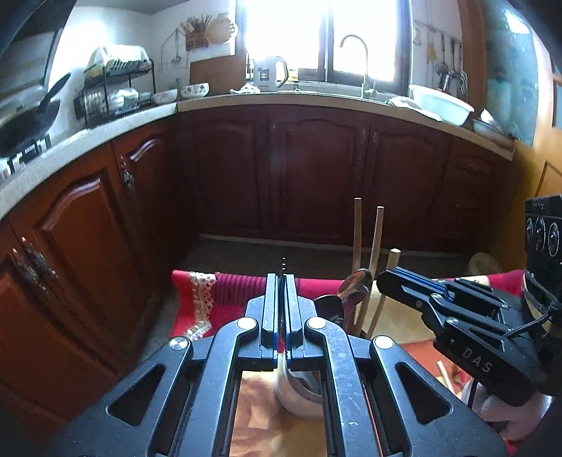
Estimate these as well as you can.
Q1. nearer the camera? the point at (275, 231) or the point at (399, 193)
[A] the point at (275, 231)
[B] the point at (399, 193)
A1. [B]

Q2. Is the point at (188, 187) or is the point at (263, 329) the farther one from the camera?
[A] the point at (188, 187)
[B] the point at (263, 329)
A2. [A]

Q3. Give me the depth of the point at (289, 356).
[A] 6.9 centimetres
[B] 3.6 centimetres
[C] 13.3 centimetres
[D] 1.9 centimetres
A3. [A]

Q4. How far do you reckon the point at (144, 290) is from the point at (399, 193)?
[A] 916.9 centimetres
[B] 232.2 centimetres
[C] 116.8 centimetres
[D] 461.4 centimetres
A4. [C]

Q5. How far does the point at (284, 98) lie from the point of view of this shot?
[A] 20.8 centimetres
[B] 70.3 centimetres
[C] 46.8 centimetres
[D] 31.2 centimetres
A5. [B]

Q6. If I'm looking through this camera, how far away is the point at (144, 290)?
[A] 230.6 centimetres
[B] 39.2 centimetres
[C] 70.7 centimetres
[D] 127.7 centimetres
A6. [C]

